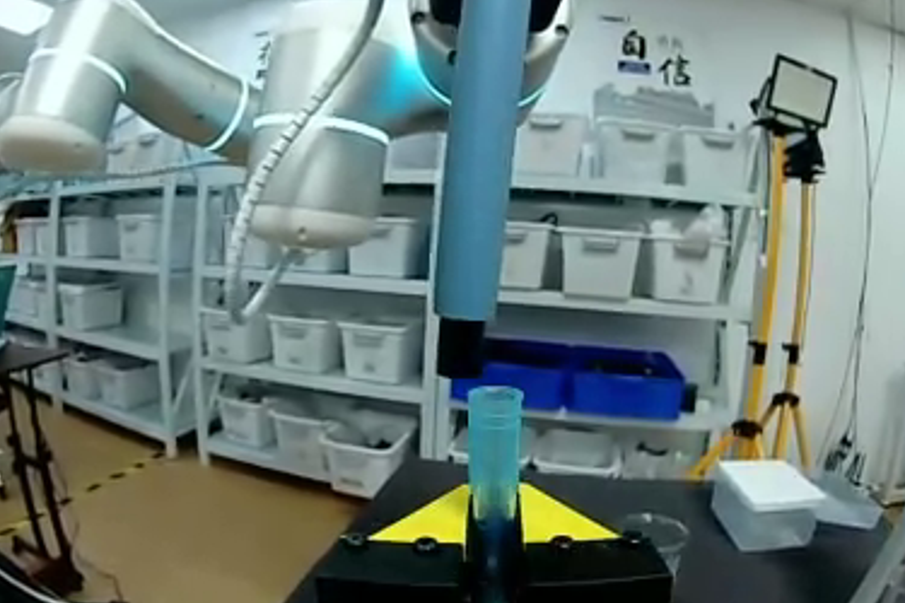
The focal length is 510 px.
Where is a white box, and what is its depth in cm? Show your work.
Position in the image: (382, 350)
Opposite edges: (380, 322), (380, 382)
Size in the image = 382 - 322 = 60 px
True size ≈ 24.3 cm
Depth = focal length * true size / size in the image = 510 * 24.3 / 60 = 206.6 cm
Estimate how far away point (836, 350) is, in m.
2.162
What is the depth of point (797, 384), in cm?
220.5
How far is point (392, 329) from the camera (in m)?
1.947
